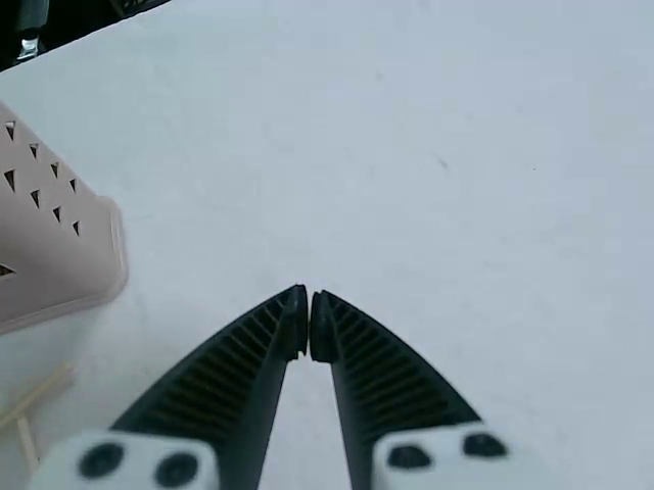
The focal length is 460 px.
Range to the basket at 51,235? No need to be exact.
0.21 m
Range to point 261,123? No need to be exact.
0.32 m
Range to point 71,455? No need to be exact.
0.07 m
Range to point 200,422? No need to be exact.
0.09 m
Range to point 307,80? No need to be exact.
0.33 m
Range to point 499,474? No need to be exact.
0.07 m
